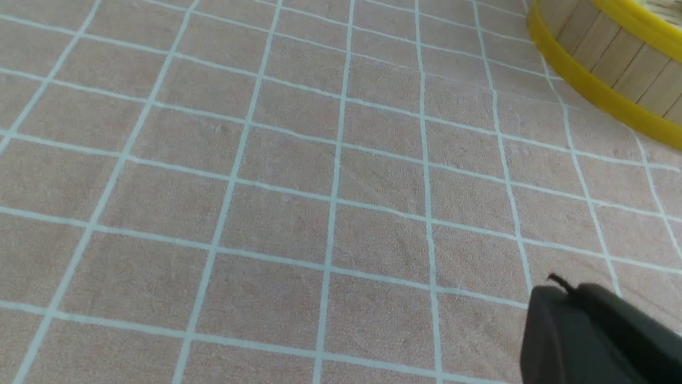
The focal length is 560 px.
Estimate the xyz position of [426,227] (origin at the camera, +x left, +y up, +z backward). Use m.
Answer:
(-0.041, -0.017, -0.272)

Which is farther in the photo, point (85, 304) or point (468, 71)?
point (468, 71)

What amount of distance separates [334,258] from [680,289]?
0.596 feet

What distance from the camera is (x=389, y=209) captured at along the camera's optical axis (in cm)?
27.3

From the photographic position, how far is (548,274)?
27.0 cm

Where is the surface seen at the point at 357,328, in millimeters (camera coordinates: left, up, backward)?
(-7, -55, -226)

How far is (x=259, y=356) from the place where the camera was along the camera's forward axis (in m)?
0.21

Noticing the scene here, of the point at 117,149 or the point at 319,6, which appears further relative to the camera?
the point at 319,6

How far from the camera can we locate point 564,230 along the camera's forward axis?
0.29 m

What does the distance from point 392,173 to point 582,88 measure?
18.2 cm

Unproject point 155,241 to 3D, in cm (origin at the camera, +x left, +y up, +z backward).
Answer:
(7.5, -2.0, -23.0)

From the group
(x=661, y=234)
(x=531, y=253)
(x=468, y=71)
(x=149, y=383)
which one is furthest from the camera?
(x=468, y=71)

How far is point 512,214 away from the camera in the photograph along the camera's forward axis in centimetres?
29.3

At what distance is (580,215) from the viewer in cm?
30.6

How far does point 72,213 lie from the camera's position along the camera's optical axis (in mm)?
229

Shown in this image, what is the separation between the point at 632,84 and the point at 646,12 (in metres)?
0.04

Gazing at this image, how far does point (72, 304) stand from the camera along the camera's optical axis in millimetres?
204

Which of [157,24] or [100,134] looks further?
[157,24]

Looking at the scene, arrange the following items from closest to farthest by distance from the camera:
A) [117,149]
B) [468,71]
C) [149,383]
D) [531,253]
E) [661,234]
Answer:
[149,383] < [117,149] < [531,253] < [661,234] < [468,71]

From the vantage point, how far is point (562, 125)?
1.178ft

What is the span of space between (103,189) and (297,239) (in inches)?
3.33

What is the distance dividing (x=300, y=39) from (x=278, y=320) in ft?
0.65

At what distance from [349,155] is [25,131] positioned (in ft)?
0.49
